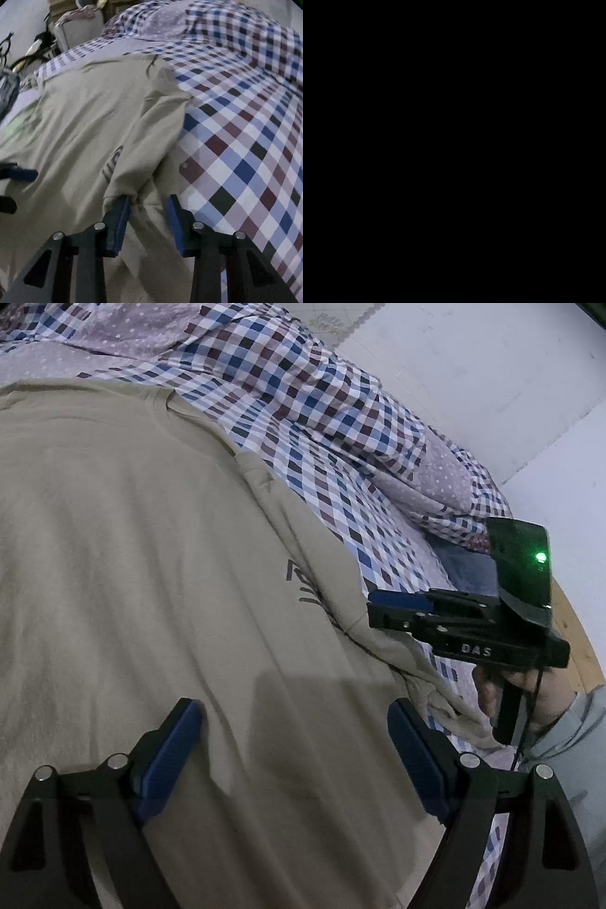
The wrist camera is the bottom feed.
### Estimate how far the beige T-shirt at pixel (110, 582) lies from pixel (123, 562) in the physical scene. In centimeters, please. Leave out the unit.
1.5

### Give me the depth of pixel (374, 428). In centimeters, please. Leave out the unit.
56.1

### What's the distance between the bed at pixel (344, 457) and pixel (411, 631) in centimeters? Leave out the unit.
55.2

